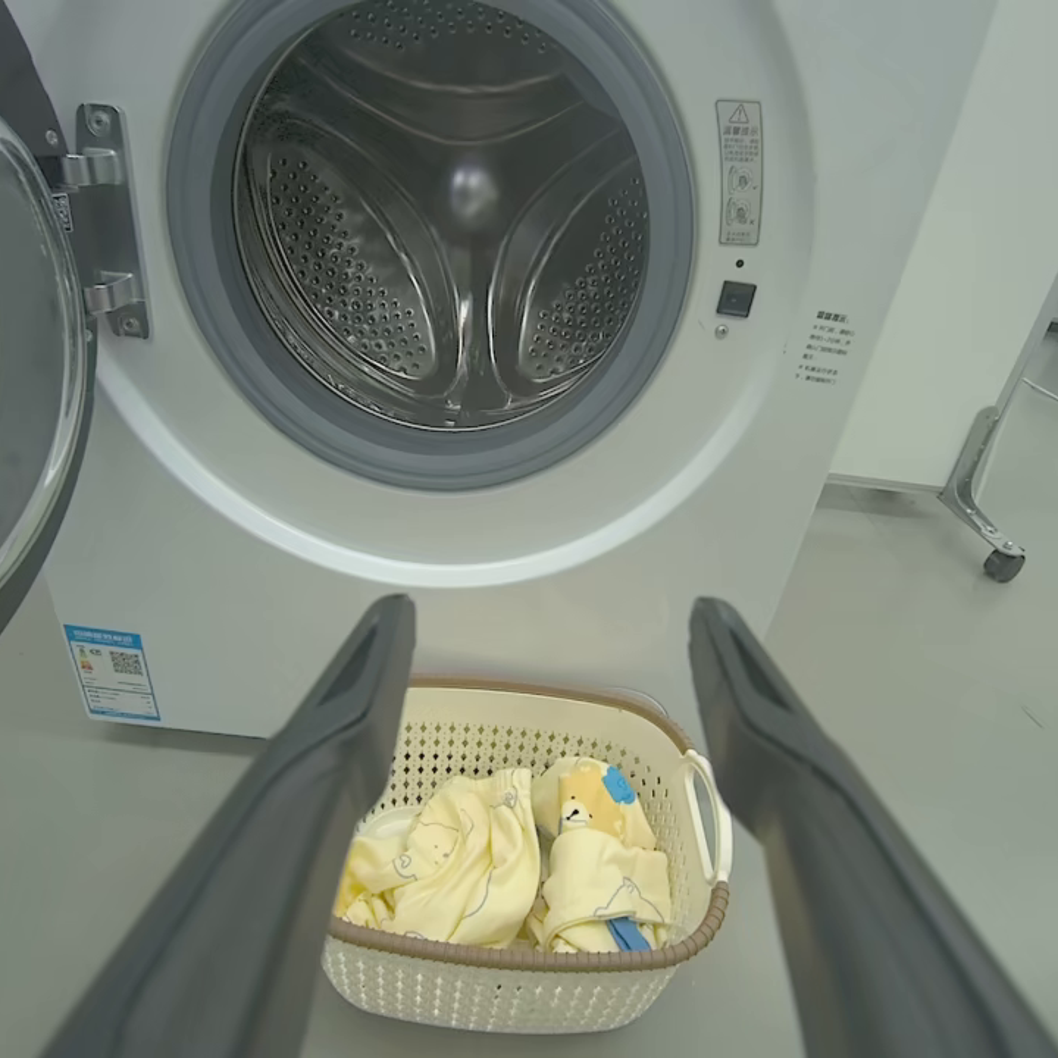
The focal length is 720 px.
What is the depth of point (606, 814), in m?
0.566
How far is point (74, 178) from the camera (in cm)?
39.6
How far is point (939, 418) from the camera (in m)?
1.241
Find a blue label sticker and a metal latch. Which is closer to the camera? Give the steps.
Blue label sticker: at (108, 651), depth ≈ 60.9 cm
Metal latch: at (94, 181), depth ≈ 40.5 cm
Compare the depths: 40.5 < 60.9
Closer to the camera: metal latch
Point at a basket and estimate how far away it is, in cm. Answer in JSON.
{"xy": [479, 729], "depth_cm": 62.1}
